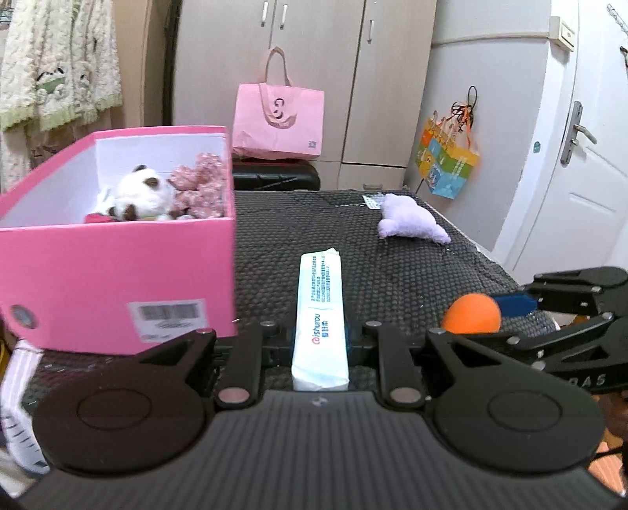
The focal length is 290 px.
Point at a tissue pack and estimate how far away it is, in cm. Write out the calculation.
Position in the image: (321, 314)
Edges: (296, 320), (344, 318)
Span in the image = √((344 - 296)² + (320 - 318)²) = 48 px
Actual span ≈ 1.9 cm
Depth = focal length · actual span / span in the image = 290 · 1.9 / 48 = 11.5 cm
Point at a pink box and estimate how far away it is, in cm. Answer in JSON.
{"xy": [118, 275], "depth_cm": 13.6}
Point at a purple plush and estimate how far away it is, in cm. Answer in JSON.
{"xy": [412, 222], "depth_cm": 36.9}
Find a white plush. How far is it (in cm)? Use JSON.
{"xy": [143, 196], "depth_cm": 27.9}
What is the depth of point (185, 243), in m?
0.140
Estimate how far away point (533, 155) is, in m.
0.653
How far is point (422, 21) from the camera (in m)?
0.939
